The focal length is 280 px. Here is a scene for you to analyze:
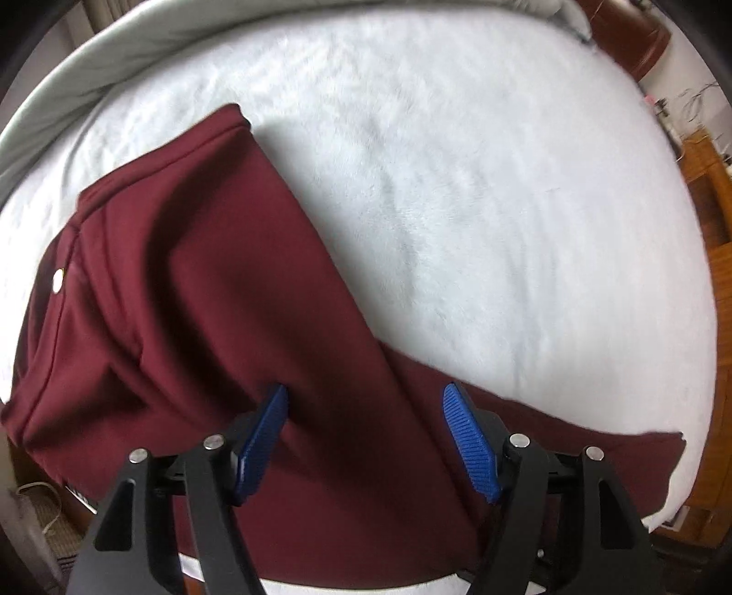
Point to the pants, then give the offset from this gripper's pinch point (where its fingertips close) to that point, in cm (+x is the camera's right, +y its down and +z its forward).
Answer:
(192,330), offset (-9.1, -2.5, -0.1)

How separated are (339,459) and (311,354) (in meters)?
0.060

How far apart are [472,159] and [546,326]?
0.153 m

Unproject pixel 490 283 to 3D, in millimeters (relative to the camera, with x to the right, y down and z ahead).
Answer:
(88, -20, 184)

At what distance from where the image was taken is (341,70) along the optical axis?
207 mm

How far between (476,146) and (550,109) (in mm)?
225

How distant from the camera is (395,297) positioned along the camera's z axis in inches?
6.62

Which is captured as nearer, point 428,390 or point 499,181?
point 428,390

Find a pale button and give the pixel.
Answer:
(58, 280)

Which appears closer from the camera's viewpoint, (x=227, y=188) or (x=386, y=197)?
(x=227, y=188)

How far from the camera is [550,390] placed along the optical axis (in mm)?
177

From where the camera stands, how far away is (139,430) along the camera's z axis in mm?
122

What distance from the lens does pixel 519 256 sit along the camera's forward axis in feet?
0.641

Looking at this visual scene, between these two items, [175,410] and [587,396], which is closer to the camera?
[175,410]

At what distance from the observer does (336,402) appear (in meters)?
0.140

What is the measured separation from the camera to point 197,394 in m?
0.127

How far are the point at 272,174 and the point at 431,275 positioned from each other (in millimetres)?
119

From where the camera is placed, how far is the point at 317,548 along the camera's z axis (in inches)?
5.12

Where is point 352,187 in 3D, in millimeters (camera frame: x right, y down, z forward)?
(-9, -84, 179)
